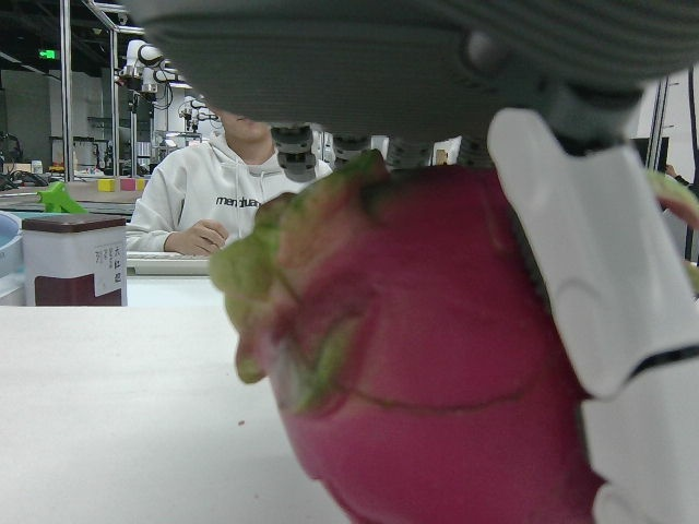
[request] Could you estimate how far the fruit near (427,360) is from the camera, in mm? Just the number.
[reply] 94
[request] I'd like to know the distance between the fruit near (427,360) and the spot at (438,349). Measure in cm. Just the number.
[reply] 0.3
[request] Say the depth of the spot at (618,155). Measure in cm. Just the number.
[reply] 7.2
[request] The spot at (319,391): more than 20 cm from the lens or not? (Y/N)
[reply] N
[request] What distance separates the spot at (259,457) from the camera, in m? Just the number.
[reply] 0.208
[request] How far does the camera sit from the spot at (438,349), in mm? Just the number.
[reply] 94
